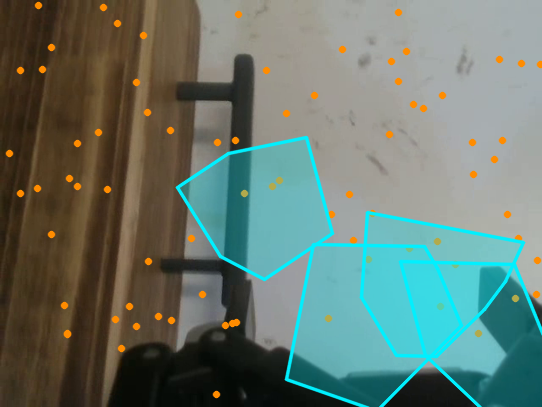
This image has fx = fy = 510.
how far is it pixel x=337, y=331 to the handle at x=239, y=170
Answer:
It's about 140 millimeters.
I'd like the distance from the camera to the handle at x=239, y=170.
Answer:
The camera is 350 millimeters from the handle at x=239, y=170.
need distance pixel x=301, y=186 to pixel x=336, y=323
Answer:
It's about 110 millimeters.
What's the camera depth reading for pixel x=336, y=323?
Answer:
Roughly 380 millimeters.
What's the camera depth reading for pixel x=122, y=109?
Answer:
Approximately 297 millimeters.
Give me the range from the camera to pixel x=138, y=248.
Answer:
The depth is 294 millimeters.
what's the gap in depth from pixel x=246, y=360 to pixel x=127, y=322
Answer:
It's 166 millimeters deeper.
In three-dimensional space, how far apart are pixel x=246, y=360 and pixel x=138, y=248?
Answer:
194 millimeters or so.
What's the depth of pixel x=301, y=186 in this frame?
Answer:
Depth: 411 millimeters.
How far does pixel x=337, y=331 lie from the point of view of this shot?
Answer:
About 379 millimeters.
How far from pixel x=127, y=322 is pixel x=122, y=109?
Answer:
Roughly 120 millimeters in a straight line.
